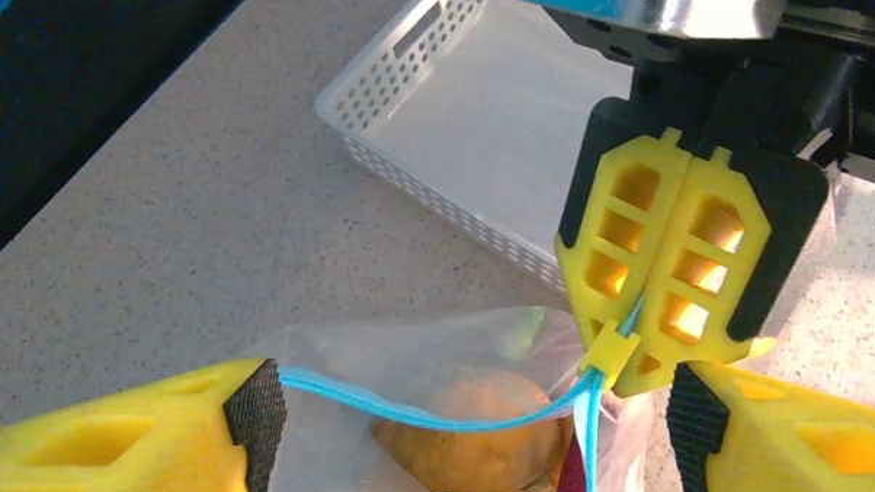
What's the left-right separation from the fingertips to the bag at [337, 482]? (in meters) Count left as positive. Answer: +0.094
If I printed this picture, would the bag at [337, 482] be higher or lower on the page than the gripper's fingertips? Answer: Lower.
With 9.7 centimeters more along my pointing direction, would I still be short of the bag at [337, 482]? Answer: Yes.
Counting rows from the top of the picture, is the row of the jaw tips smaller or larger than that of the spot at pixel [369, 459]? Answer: Smaller.
